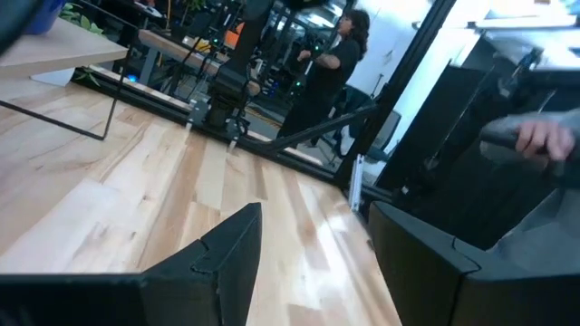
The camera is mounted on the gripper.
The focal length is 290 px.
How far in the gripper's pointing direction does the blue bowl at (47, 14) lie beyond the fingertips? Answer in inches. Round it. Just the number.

8

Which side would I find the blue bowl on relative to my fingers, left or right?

left

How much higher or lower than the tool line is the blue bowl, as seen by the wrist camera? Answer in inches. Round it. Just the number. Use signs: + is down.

-4

